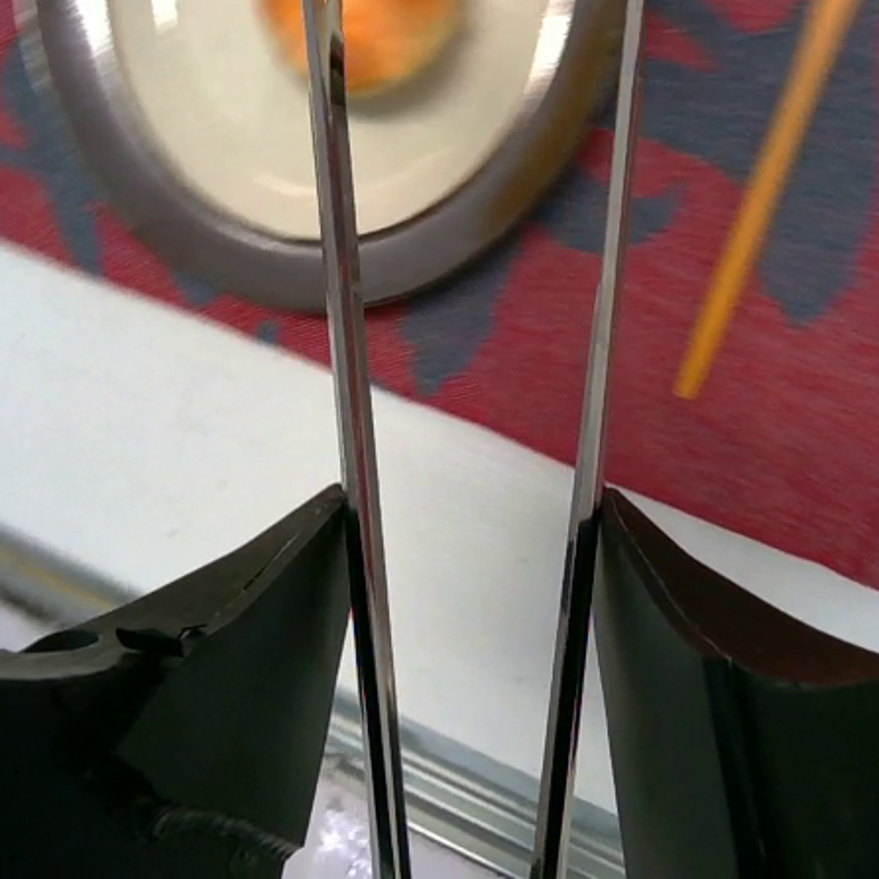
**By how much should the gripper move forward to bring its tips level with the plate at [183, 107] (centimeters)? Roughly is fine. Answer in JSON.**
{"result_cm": 19}

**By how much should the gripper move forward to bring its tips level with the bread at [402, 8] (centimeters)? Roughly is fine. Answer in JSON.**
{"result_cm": 17}

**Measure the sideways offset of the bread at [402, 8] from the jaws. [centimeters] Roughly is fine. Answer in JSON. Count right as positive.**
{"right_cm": -3}

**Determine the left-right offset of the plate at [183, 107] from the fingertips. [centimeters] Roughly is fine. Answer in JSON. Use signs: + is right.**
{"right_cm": -12}

